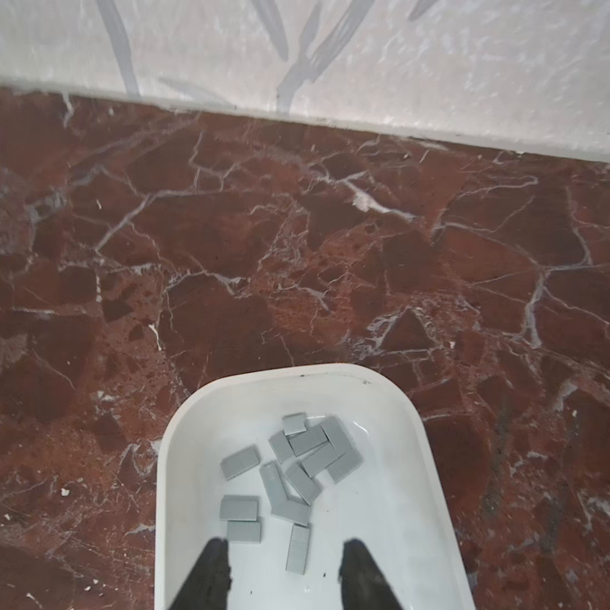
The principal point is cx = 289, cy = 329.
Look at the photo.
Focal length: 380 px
- Output the position of the staples minus the position of the fingertips, along camera axes x right, y down, z forward, in millimetres.
= [20, 49, 182]
